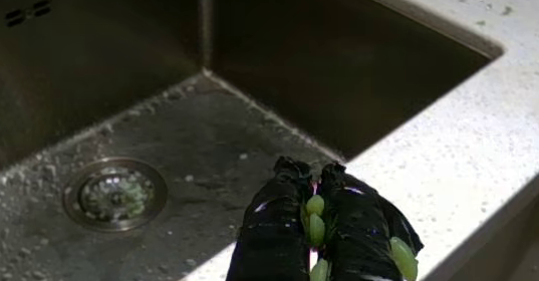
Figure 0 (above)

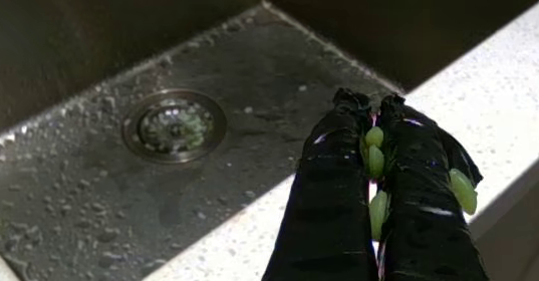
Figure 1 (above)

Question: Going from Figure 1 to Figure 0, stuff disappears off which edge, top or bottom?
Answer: Bottom.

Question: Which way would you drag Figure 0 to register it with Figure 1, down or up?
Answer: Up.

